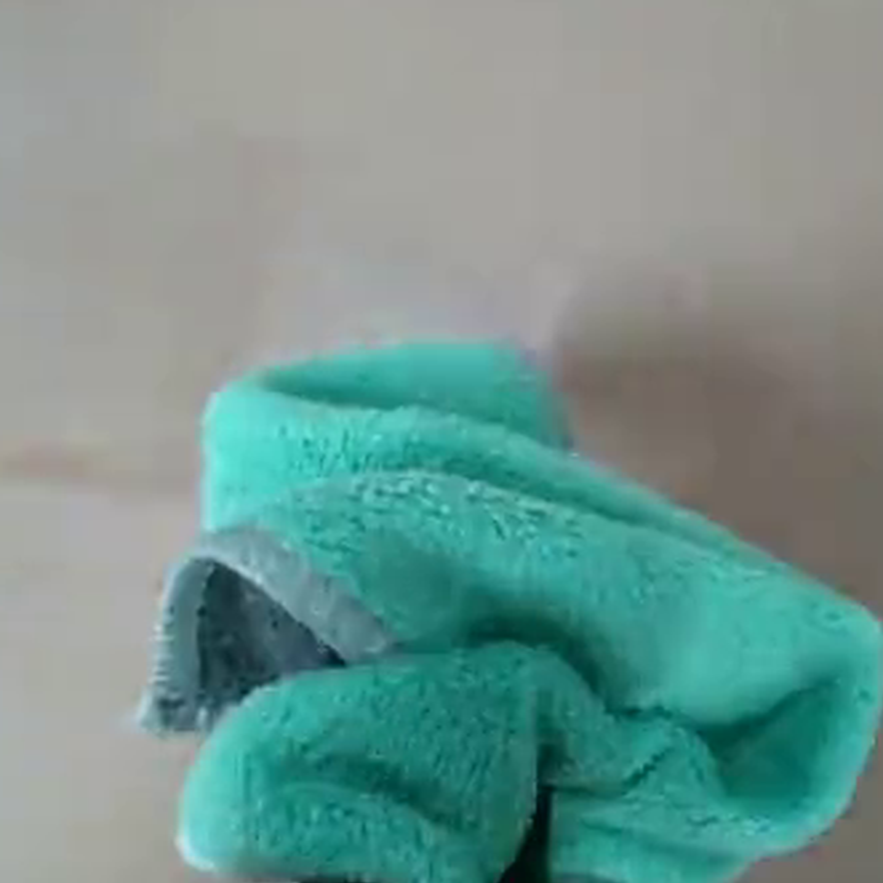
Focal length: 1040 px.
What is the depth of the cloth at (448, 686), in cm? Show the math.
Physical span ≈ 7.3 cm
Edge pixels: (265, 879), (638, 486)
Span in pixels = √((638 − 265)² + (879 − 486)²) = 542 px
Distance from the camera = focal length × physical span / span in pixels = 1040 × 7.3 / 542 = 14.0 cm
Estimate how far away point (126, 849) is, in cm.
34.3
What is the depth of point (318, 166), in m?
0.286
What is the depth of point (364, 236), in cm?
28.5
